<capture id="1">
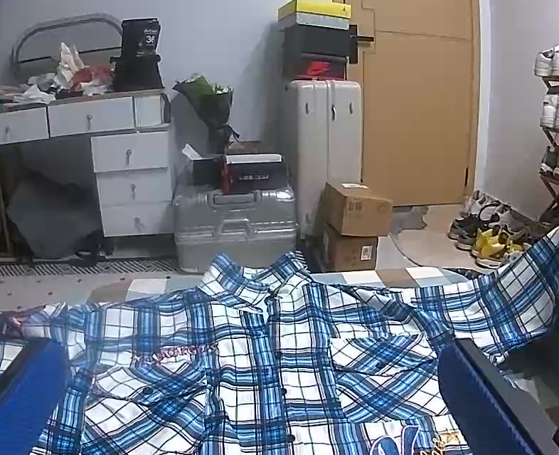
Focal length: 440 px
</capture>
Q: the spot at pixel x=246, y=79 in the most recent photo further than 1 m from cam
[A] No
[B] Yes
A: B
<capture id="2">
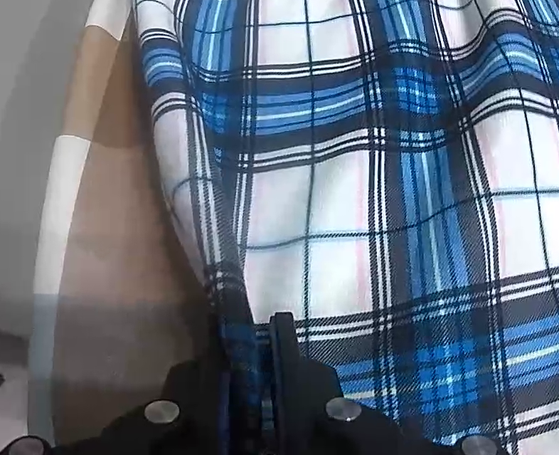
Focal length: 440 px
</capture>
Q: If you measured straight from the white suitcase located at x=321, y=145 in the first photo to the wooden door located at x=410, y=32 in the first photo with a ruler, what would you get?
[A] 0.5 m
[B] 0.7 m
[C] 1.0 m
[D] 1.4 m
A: C
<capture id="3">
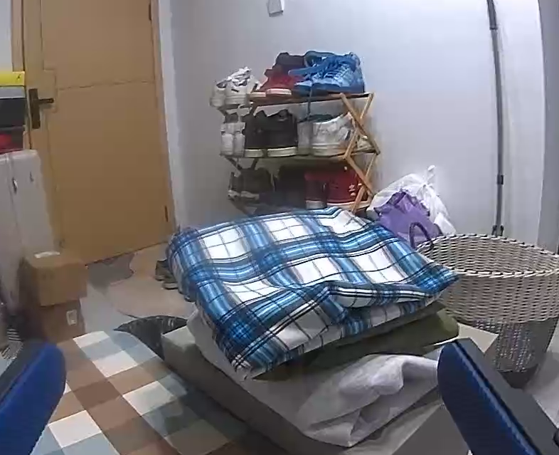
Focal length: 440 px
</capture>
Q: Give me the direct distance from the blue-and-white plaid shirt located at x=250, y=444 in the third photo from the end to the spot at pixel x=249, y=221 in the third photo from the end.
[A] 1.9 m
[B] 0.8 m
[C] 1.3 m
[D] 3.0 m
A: C
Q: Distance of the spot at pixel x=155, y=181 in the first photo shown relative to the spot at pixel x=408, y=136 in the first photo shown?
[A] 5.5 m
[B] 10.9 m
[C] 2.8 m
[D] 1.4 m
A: D
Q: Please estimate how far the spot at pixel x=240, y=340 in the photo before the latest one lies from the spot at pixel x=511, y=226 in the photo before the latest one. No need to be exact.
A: 0.1 m
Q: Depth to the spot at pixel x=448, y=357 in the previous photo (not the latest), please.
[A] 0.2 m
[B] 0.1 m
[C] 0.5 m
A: B
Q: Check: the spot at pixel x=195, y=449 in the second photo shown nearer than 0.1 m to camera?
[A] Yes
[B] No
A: A
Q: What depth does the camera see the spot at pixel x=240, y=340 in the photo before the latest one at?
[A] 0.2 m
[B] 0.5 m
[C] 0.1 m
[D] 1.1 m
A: C
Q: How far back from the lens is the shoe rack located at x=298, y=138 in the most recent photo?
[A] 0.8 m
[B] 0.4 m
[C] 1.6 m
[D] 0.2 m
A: C
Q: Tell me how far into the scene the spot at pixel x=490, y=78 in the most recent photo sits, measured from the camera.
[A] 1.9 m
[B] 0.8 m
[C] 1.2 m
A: C
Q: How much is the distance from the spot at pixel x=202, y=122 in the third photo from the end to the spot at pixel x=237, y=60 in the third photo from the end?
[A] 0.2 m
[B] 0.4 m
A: B
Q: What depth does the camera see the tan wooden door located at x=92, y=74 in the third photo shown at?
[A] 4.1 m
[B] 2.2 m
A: B
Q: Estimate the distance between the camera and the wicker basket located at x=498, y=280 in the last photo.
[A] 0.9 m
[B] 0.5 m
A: A
